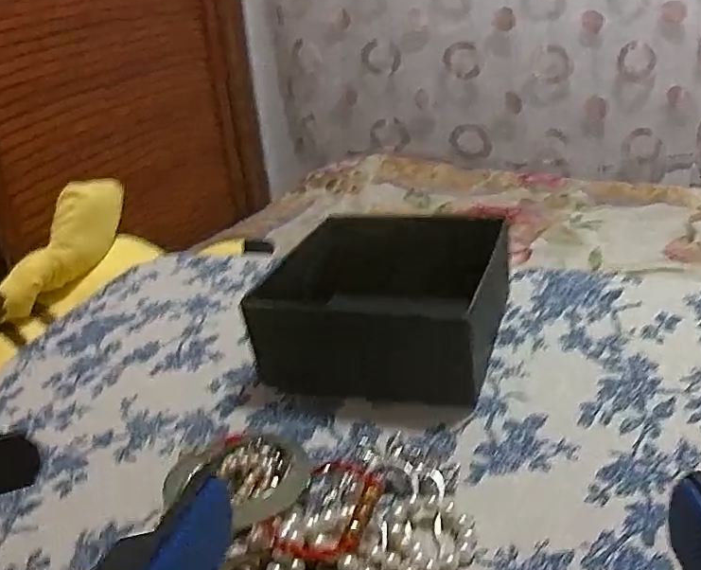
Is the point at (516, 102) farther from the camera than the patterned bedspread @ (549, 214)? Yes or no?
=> Yes.
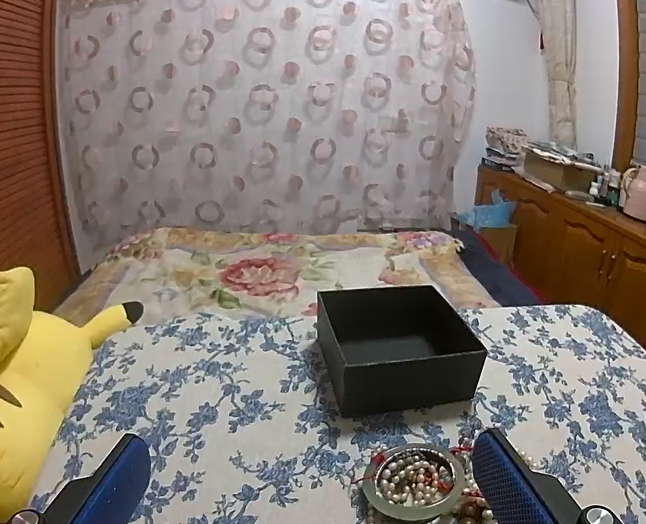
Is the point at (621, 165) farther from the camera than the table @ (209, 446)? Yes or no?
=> Yes.
